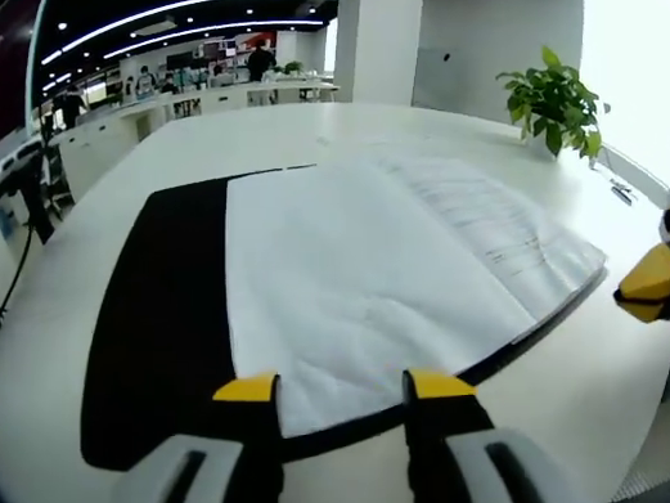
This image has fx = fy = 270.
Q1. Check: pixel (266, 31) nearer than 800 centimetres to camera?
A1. yes

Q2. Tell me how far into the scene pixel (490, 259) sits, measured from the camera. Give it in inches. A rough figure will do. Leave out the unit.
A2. 8

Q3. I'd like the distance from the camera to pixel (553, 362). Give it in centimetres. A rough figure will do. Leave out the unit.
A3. 13

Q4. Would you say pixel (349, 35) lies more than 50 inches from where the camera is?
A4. yes

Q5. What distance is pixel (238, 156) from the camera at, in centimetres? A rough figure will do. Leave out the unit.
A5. 39

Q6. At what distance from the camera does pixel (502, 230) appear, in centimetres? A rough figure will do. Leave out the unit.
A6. 23

